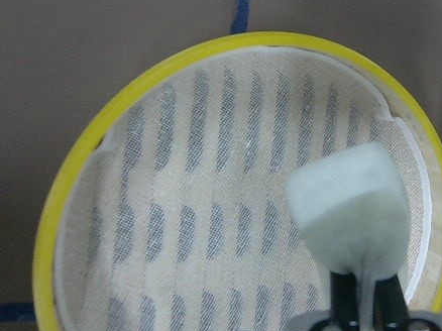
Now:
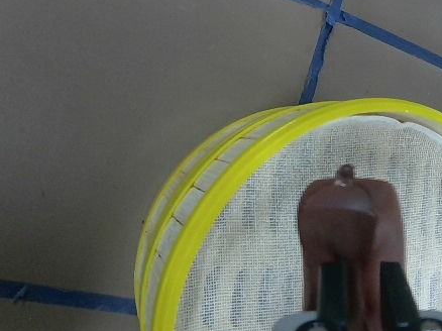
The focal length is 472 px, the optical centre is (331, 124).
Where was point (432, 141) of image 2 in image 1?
moved
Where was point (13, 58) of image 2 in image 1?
out of view
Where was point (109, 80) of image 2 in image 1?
out of view
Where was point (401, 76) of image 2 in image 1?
out of view
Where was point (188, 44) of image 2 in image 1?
out of view
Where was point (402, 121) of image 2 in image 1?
moved
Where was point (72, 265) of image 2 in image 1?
out of view
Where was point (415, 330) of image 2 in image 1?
on the gripper
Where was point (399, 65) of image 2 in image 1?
out of view
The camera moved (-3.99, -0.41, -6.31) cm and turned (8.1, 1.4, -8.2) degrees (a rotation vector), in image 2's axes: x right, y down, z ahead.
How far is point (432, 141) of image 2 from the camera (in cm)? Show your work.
Same point in image 1: it moved, so can't triangulate
Depth ≈ 29.6 cm
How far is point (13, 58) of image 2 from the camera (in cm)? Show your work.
Same point in image 1: out of view, so can't triangulate
Depth ≈ 28.7 cm
